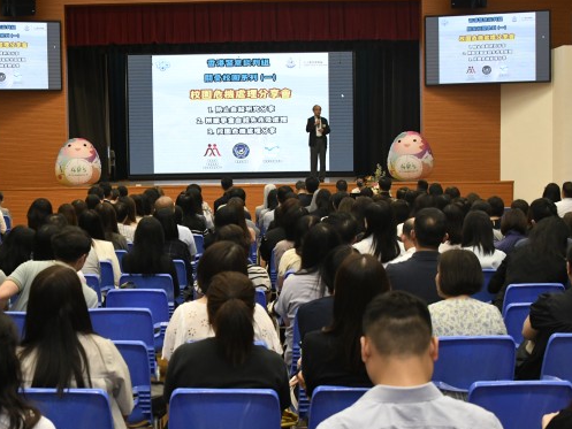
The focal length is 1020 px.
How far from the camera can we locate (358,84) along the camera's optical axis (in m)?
18.4

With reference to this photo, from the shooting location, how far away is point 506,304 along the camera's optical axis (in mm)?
5766

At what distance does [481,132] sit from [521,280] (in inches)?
467

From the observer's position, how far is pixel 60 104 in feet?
56.6

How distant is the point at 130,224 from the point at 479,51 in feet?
31.0

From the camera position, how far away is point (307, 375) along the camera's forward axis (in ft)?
13.1

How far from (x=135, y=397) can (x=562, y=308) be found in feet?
6.38

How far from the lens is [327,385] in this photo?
3.82 meters

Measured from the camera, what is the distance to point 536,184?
17.6 metres

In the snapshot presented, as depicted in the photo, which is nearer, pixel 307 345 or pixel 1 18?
pixel 307 345

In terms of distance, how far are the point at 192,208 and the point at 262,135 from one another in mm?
8069

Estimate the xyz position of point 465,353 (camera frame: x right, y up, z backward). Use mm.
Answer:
(741, -578, -4304)

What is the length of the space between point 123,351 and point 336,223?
2.43 m

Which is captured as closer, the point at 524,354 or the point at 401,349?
the point at 401,349

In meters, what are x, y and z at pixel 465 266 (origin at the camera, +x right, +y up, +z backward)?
(0.79, -0.23, -4.61)

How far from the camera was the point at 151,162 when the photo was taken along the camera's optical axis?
18.0 meters

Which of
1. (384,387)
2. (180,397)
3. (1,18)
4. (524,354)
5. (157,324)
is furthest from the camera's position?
(1,18)

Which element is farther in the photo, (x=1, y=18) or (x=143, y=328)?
(x=1, y=18)

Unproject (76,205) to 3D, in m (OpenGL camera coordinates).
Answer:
(-1.86, 0.08, -8.97)

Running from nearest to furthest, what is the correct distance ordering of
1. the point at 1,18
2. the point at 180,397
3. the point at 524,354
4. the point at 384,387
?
the point at 384,387, the point at 180,397, the point at 524,354, the point at 1,18

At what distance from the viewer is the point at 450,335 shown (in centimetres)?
448

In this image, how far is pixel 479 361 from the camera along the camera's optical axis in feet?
14.2

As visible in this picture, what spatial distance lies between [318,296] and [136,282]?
5.27ft
